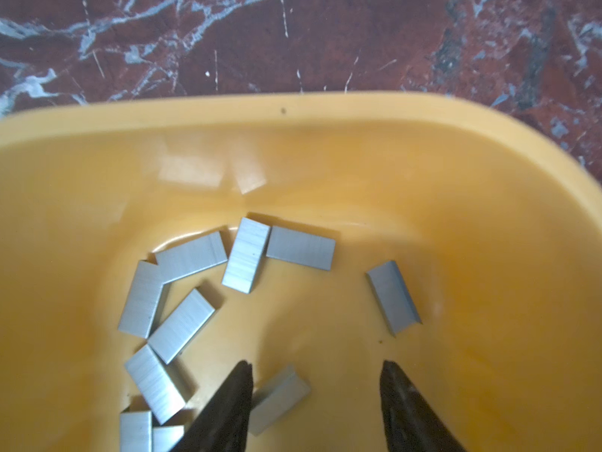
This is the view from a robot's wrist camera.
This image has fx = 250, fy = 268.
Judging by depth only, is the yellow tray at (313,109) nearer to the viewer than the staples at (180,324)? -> yes
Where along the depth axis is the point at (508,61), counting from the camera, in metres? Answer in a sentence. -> The point at (508,61) lies at roughly 0.119 m from the camera.
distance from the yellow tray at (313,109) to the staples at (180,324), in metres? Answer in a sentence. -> The distance separating the yellow tray at (313,109) and the staples at (180,324) is roughly 0.094 m.
